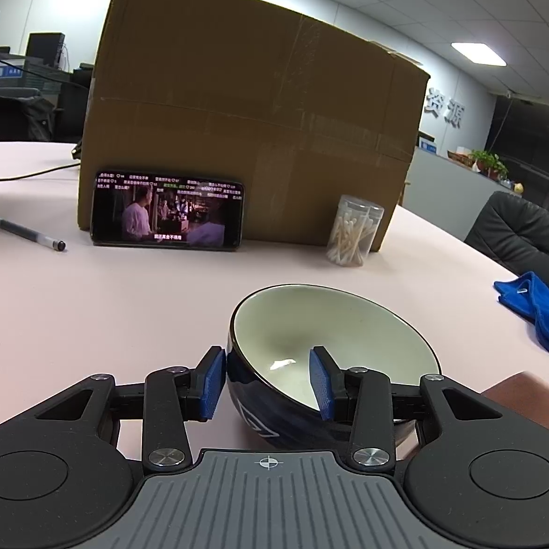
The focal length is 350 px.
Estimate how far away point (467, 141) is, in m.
4.982
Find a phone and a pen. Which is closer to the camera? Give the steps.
Phone: pixel (138, 208), depth ≈ 33.4 cm
Pen: pixel (11, 227), depth ≈ 29.8 cm
Compare the depths: 29.8 < 33.4
Closer to the camera: pen
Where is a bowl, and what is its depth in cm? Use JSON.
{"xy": [278, 324], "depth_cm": 19.6}
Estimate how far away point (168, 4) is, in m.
0.264
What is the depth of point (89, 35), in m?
2.733
